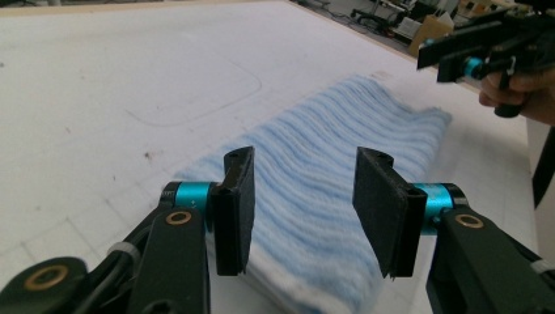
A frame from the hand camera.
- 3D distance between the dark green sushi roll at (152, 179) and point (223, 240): Not visible
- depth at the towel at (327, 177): 21 centimeters
